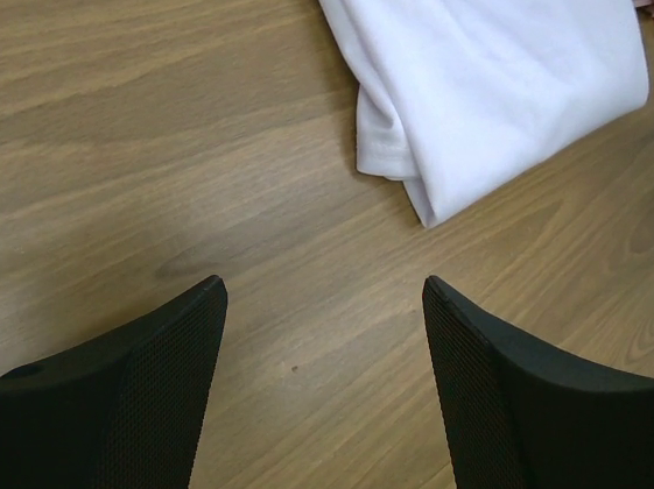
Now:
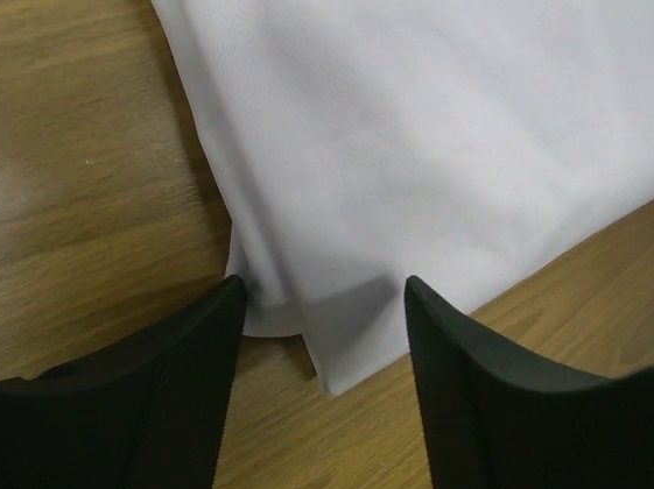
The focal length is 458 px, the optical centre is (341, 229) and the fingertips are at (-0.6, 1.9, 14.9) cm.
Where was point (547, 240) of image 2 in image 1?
[553, 124]
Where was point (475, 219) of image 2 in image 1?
[505, 106]
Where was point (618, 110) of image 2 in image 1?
[580, 48]
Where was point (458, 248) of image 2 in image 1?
[499, 123]
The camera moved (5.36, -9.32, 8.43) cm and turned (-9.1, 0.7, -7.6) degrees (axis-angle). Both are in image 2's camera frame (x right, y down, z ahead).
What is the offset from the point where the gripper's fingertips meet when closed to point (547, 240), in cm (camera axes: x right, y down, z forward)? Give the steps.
Same point in image 1: (553, 124)
Lens distortion: small
Corrected for the turn = (553, 124) rotated by (9.1, -0.7, 7.6) degrees = (573, 76)
Disparity in y = 76 − 240 = -164 px
Pixels from centre = 76 − 229 = -153 px
Depth = (focal length × move down − pixels from centre × move ahead) ÷ disparity = (458 × (-9.32) − (-153) × 8.43) ÷ (-164) = (-4268.56 − (-1289.79)) ÷ (-164) = -2978.77 ÷ (-164) = 18.2 cm
Right of the camera = (x − centre x) × depth ÷ focal length = (547 − 341) × 18.2 ÷ 458 = 8.2 cm
Down from the camera = (y − centre y) × depth ÷ focal length = (240 − 229) × 18.2 ÷ 458 = 0.4 cm
From the fingertips = (right, down, depth) − fingertips = (8.2, 0.4, 18.2) − (-0.6, 1.9, 14.9) = (8.8, -1.5, 3.3) cm
If I closed now, would that point be between the fingertips? no
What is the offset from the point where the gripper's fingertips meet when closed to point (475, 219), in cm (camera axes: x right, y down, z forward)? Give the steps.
Same point in image 1: (505, 106)
Lens distortion: small
Corrected for the turn = (505, 106) rotated by (9.1, -0.7, 7.6) degrees = (528, 49)
Disparity in y = 49 − 219 = -170 px
Pixels from centre = 49 − 229 = -180 px
Depth = (focal length × move down − pixels from centre × move ahead) ÷ disparity = (458 × (-9.32) − (-180) × 8.43) ÷ (-170) = (-4268.56 − (-1517.4)) ÷ (-170) = -2751.16 ÷ (-170) = 16.2 cm
Right of the camera = (x − centre x) × depth ÷ focal length = (475 − 341) × 16.2 ÷ 458 = 4.7 cm
Down from the camera = (y − centre y) × depth ÷ focal length = (219 − 229) × 16.2 ÷ 458 = -0.4 cm
From the fingertips = (right, down, depth) − fingertips = (4.7, -0.4, 16.2) − (-0.6, 1.9, 14.9) = (5.3, -2.3, 1.3) cm
If I closed now, would that point be between the fingertips? no
